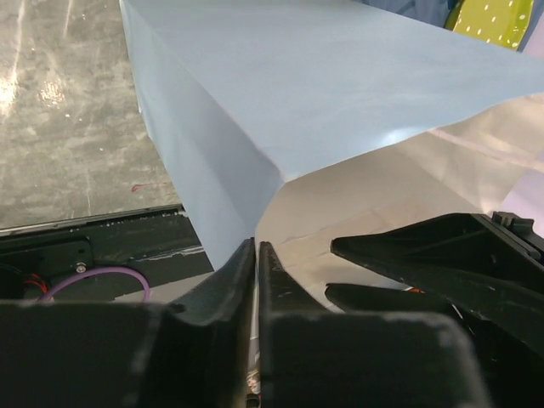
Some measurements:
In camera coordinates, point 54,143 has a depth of 32.3 cm.
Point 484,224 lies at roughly 16.8 cm from the camera.
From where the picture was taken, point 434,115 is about 14.6 cm away.
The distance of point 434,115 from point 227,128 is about 9.1 cm.
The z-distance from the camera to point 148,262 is 44.7 cm.
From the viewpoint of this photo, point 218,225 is 18.0 cm away.
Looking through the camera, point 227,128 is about 14.4 cm away.
